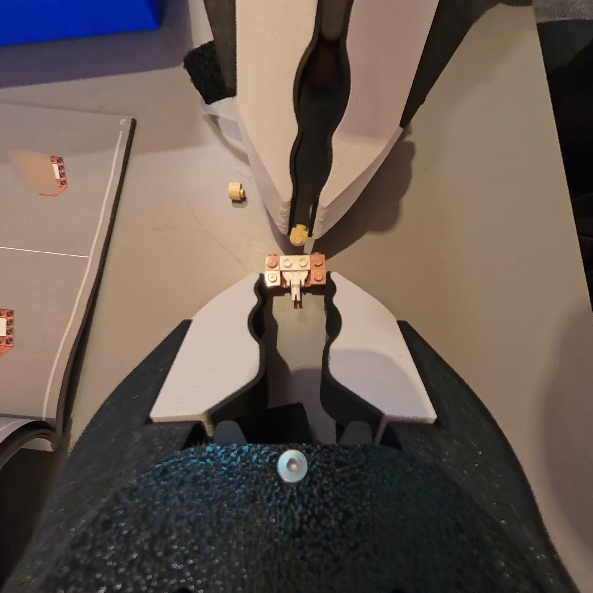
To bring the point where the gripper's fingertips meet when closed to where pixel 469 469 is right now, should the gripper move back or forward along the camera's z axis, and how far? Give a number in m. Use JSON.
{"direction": "back", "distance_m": 0.091}

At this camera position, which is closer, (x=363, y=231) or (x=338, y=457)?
(x=338, y=457)

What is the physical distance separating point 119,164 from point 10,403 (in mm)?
143

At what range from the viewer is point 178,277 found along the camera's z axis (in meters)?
0.15

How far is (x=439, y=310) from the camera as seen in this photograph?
144 millimetres

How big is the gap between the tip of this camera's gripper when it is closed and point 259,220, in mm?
43

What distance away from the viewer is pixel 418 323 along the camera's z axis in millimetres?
143

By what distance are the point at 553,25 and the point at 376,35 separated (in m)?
0.41

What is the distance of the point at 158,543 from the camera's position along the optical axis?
40mm

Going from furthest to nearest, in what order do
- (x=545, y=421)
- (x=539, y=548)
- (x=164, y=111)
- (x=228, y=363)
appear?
(x=164, y=111) > (x=545, y=421) > (x=228, y=363) > (x=539, y=548)

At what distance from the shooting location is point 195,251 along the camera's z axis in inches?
5.83

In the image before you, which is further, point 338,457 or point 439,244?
point 439,244

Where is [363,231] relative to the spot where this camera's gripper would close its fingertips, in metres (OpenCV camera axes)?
(0.041, -0.029, 0.008)

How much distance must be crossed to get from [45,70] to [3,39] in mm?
30

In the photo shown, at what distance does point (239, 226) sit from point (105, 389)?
4.62 inches

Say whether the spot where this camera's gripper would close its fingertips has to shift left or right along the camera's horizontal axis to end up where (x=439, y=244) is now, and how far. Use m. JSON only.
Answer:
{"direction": "right", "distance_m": 0.087}

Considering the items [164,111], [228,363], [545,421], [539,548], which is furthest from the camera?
[164,111]

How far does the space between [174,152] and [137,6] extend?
3.62 inches

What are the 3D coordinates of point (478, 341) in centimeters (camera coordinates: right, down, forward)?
(10.4, 2.5, 14.2)

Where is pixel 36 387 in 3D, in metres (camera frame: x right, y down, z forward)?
(-0.135, 0.047, 0.129)

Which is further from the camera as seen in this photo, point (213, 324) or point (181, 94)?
point (181, 94)

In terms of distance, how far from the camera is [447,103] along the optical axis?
164 mm

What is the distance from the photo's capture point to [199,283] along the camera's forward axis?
0.476ft

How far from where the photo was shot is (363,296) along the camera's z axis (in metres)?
0.11

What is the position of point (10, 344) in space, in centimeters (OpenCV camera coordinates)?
(-15.3, 2.6, 13.3)

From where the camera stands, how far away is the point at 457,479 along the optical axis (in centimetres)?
5.1

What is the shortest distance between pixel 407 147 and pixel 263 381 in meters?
0.17
